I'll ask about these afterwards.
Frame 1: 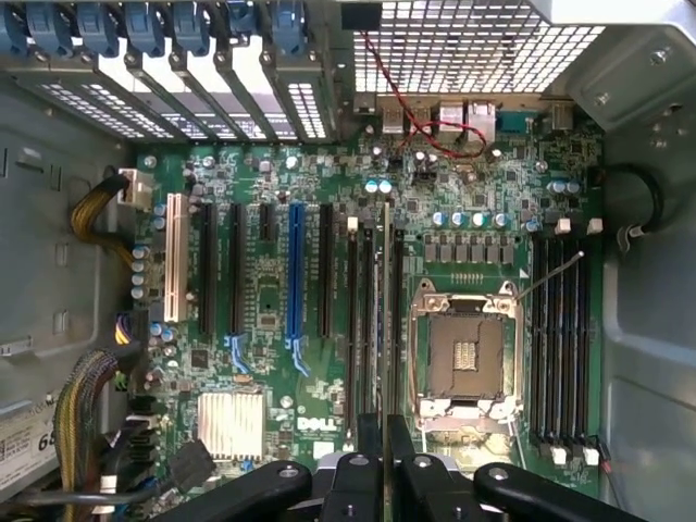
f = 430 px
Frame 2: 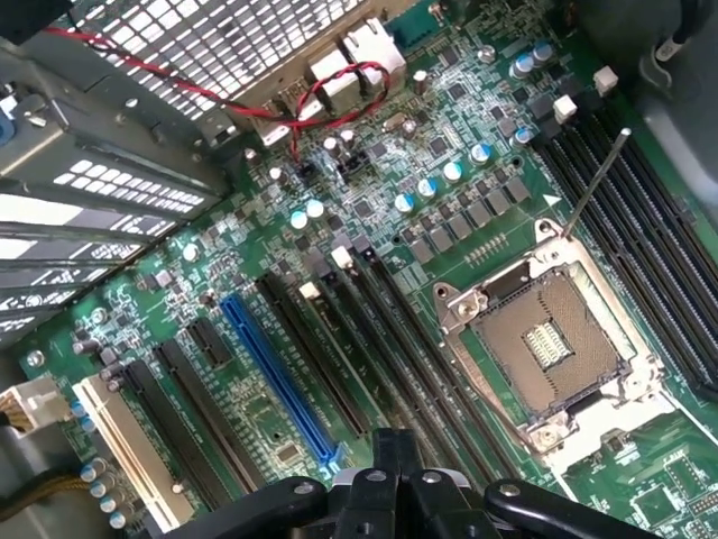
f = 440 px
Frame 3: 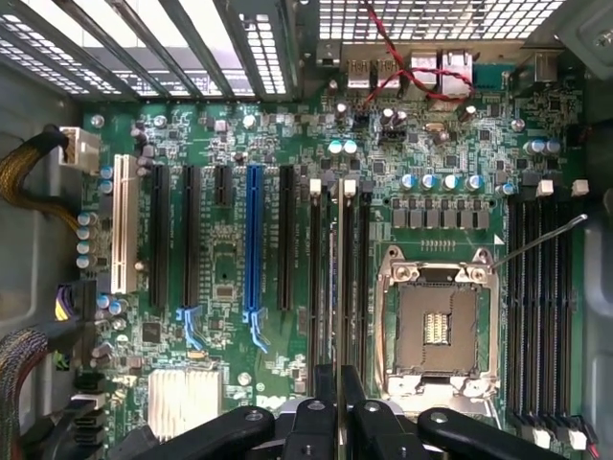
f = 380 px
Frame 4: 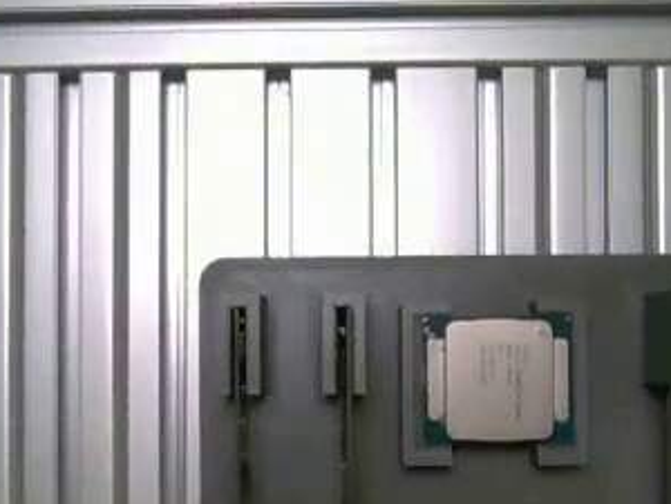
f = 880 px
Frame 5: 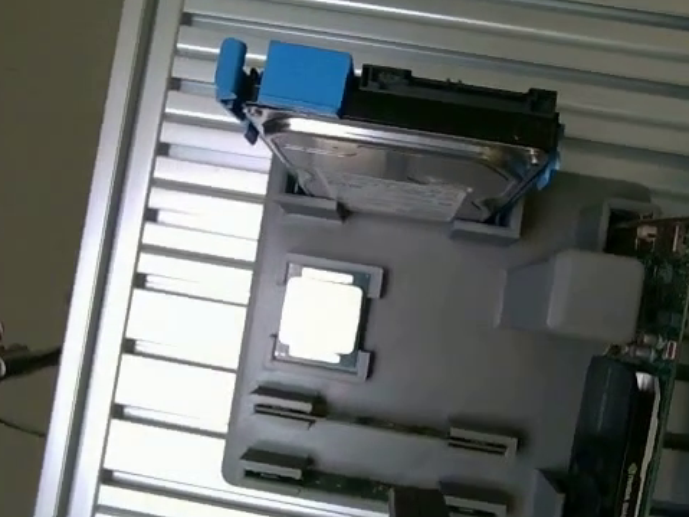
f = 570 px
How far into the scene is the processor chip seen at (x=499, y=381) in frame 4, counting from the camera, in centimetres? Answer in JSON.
{"answer_cm": 30.6}
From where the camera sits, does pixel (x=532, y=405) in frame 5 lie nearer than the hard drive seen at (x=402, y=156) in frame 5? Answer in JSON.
{"answer": false}
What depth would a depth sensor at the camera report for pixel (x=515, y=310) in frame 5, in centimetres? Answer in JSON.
{"answer_cm": 26.8}
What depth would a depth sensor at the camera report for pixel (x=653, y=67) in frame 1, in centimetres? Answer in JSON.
{"answer_cm": 18.1}
